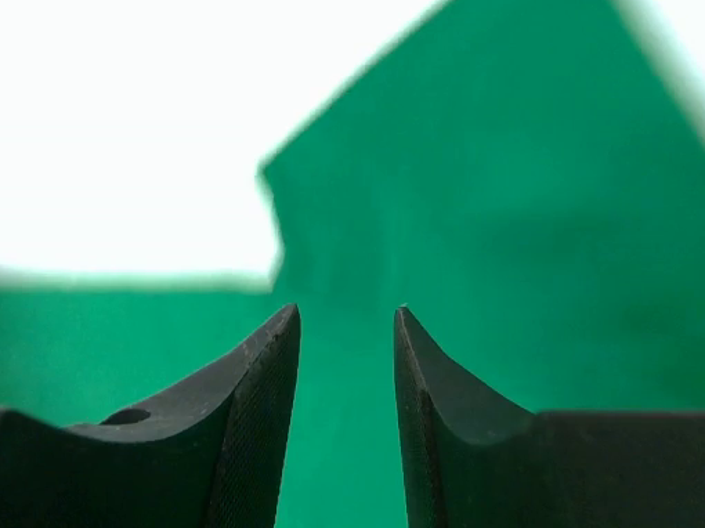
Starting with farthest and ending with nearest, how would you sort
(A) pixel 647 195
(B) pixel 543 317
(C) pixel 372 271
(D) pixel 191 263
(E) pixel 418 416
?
(D) pixel 191 263
(C) pixel 372 271
(B) pixel 543 317
(A) pixel 647 195
(E) pixel 418 416

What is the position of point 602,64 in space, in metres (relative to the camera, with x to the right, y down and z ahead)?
(0.084, -0.067, 0.177)

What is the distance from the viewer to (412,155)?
218 millimetres

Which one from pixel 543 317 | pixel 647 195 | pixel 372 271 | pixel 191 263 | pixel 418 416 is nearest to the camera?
pixel 418 416

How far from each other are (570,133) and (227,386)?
150 millimetres

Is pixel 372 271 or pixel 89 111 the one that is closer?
pixel 372 271

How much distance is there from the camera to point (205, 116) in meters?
0.266

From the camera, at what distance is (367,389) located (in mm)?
256

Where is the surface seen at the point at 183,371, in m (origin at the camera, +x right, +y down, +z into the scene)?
(-0.097, 0.062, 0.316)

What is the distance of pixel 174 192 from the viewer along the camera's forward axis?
0.287 m

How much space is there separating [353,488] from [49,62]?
29.1 cm

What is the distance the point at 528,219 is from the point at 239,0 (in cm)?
16.0

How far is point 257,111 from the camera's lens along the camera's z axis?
25.0 cm

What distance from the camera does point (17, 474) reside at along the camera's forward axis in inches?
1.61

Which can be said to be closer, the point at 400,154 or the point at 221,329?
the point at 400,154

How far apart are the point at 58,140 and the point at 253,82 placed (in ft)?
0.496

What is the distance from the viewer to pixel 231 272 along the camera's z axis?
0.281 metres

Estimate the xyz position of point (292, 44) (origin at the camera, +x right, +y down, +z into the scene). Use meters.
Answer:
(-0.026, -0.095, 0.234)

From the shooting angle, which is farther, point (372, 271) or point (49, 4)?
point (49, 4)

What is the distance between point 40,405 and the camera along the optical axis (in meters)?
0.401

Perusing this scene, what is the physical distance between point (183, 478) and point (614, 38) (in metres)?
0.182

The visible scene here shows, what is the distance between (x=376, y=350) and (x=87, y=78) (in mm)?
219

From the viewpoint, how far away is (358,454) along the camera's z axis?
267mm
